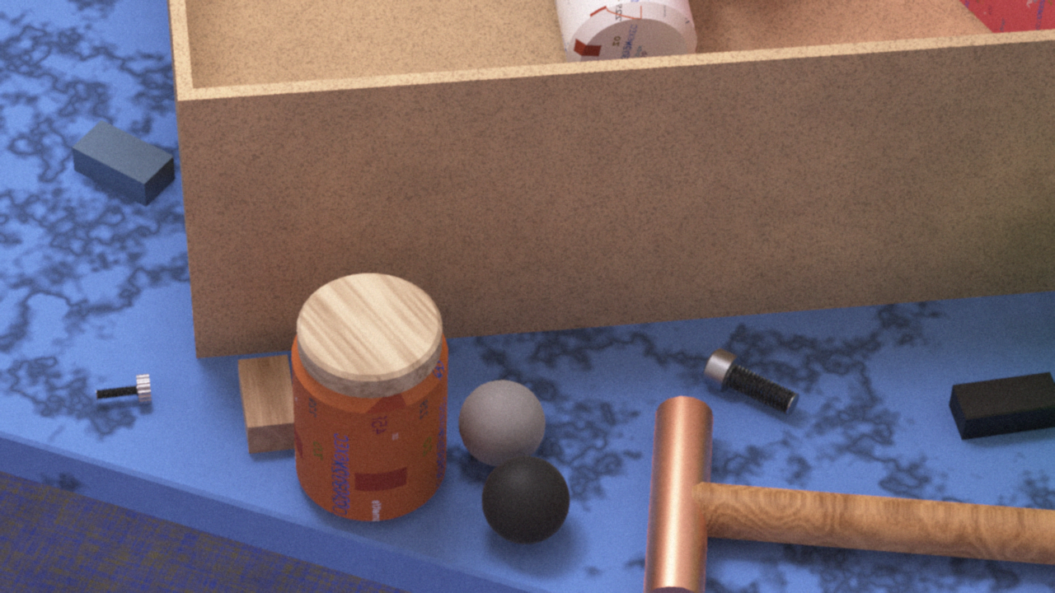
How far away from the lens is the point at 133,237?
1.58m

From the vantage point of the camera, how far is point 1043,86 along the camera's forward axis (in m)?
1.46

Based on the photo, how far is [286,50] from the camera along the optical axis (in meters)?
1.66

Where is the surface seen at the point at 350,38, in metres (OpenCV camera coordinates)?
(-0.092, -0.134, 1.672)

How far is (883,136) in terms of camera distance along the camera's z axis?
1.47 meters

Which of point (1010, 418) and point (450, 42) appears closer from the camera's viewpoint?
point (1010, 418)

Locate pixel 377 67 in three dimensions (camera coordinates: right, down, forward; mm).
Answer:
(-77, -118, 1658)

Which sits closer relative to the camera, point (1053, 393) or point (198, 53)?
point (1053, 393)

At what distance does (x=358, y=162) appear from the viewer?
1441mm

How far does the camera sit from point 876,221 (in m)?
1.51

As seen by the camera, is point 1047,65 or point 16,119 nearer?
point 1047,65

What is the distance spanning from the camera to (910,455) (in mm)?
1497

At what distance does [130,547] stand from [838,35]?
848 millimetres

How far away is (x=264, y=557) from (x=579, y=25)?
2.683ft

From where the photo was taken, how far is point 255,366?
58.93 inches

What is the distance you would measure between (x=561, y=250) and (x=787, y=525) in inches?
6.73

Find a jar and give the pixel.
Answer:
[370, 397]

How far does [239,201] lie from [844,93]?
0.909 feet

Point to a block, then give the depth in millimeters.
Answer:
(267,403), 1482 millimeters
